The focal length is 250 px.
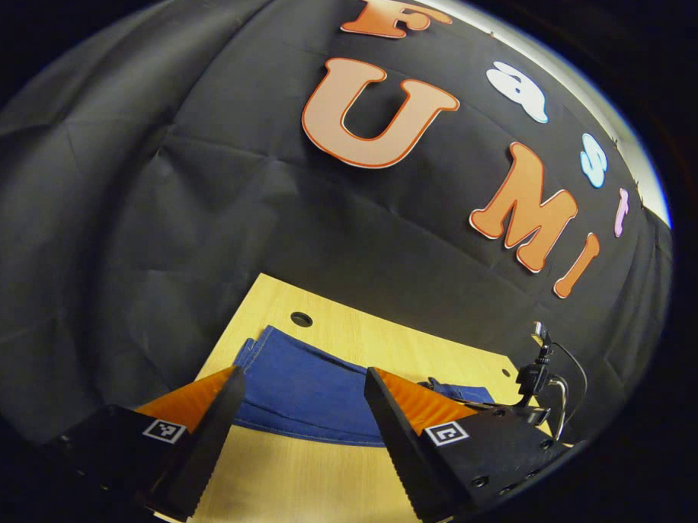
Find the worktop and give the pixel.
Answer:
[308,477]

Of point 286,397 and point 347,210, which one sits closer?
point 286,397

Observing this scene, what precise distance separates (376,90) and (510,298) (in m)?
0.794

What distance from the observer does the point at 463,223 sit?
1.876ft

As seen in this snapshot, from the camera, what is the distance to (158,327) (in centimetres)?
48.6

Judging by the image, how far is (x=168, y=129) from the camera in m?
0.326

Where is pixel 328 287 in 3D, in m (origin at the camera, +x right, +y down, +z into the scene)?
(-0.057, 0.081, 0.668)

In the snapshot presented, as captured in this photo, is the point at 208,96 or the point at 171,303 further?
the point at 171,303

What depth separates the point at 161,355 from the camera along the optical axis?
505 millimetres

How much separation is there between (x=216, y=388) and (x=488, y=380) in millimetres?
887

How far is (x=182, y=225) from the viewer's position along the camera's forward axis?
1.492 feet

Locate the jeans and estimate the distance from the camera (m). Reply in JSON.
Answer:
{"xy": [299, 378], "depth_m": 0.365}

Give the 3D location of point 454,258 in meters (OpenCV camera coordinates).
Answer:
(0.291, -0.011, 0.625)

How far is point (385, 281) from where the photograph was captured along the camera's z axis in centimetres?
65.9

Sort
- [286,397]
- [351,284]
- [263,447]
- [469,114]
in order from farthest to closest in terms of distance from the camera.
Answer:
[351,284], [469,114], [286,397], [263,447]

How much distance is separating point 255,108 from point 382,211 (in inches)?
15.42

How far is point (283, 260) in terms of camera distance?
2.023 ft

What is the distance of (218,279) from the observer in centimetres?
56.8

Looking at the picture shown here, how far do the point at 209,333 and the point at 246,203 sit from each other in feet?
1.419
